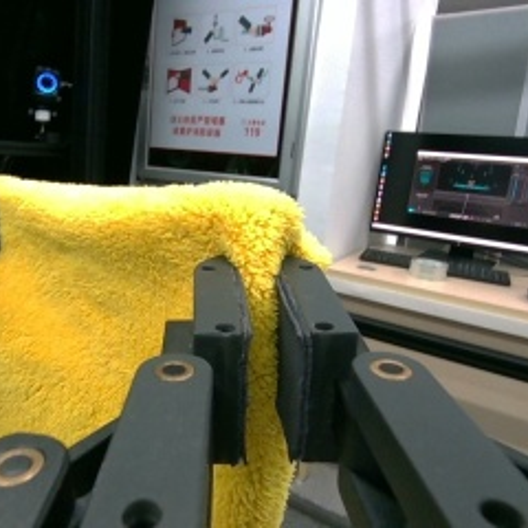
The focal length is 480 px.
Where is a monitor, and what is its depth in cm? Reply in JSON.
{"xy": [478, 192], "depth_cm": 153.6}
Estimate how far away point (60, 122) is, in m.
1.502
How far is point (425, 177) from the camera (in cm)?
162.7
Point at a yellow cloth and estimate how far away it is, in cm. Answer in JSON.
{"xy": [73, 300], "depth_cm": 15.3}
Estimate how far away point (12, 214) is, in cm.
16.6
